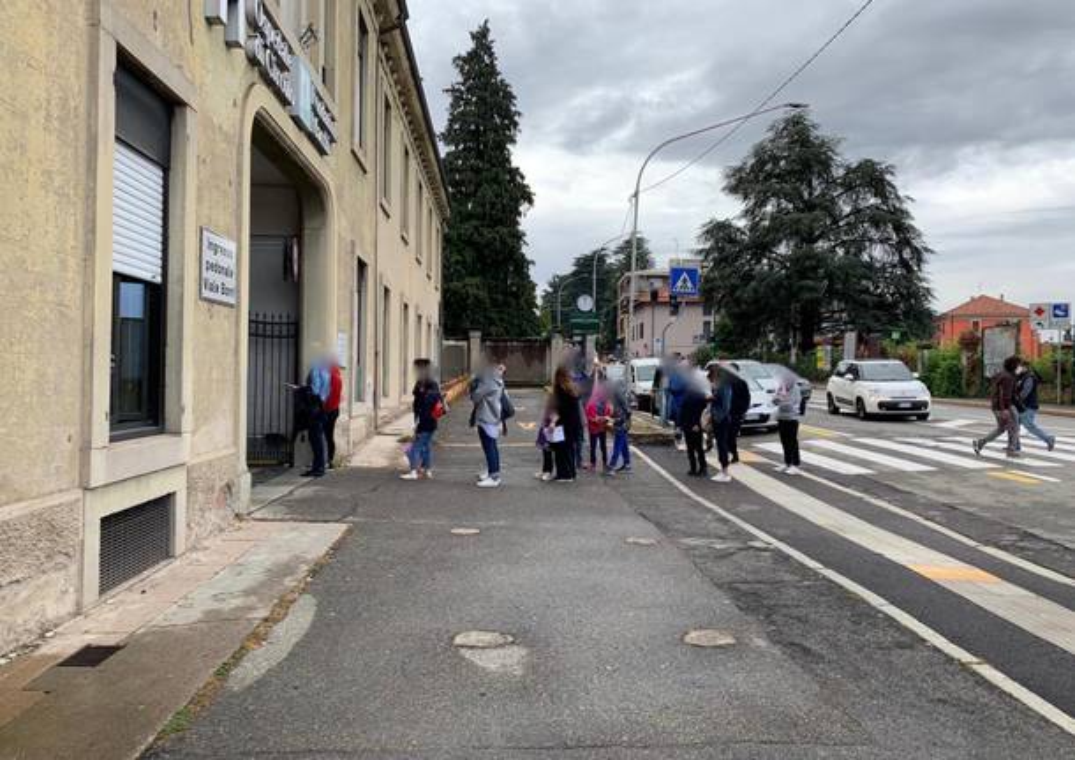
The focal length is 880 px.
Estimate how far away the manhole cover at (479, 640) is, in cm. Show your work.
Edges: (452, 639), (514, 639)
Actual size ≈ 35.1 cm
Size in the image = 514 - 452 = 62 px
Depth = focal length × actual size / size in the image = 880 × 35.1 / 62 = 498.2 cm
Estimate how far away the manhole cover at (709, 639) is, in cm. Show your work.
Edges: (682, 638), (735, 638)
Actual size ≈ 30.4 cm
Size in the image = 735 - 682 = 53 px
Depth = focal length × actual size / size in the image = 880 × 30.4 / 53 = 504.8 cm
